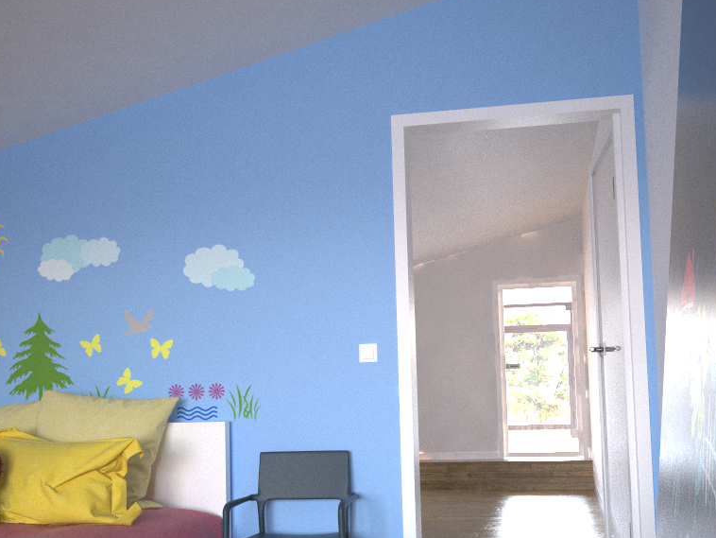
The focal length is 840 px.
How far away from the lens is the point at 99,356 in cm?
391

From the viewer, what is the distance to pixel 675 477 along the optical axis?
5.98ft

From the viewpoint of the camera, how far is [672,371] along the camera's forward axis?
1.99 m

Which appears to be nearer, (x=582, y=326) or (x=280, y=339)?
(x=280, y=339)

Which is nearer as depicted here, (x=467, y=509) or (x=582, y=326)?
(x=467, y=509)

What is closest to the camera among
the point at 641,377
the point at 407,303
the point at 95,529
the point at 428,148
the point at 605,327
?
the point at 95,529

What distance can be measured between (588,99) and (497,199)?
4341 mm

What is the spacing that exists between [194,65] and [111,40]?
45 centimetres

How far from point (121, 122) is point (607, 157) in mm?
2272

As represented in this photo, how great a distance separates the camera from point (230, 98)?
392cm

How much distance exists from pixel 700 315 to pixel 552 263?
27.6 feet

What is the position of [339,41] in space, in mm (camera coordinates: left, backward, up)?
(80, -3837, 1020)

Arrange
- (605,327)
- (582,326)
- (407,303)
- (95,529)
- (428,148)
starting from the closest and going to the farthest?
(95,529), (407,303), (605,327), (428,148), (582,326)

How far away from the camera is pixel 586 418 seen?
9.56 m

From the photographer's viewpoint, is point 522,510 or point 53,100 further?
point 522,510

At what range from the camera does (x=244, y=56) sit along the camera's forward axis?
3.83 metres

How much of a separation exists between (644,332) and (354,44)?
5.86 feet

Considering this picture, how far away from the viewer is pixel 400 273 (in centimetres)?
363

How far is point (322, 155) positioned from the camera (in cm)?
379

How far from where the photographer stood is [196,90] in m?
3.97

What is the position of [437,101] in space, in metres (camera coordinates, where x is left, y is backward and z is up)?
(-0.35, -3.70, 0.73)

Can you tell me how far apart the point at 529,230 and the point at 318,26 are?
21.4 ft

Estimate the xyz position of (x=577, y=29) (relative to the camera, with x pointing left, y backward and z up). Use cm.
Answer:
(-94, -360, 102)
